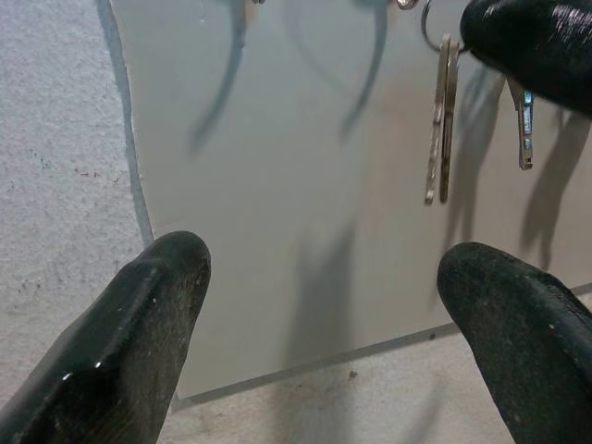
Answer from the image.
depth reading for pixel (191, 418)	176 millimetres
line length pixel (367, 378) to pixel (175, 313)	159 millimetres
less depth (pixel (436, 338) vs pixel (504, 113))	pixel (504, 113)
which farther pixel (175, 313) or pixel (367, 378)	pixel (367, 378)
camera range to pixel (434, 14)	158 millimetres
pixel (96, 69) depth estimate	127 millimetres
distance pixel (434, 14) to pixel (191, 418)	211 millimetres
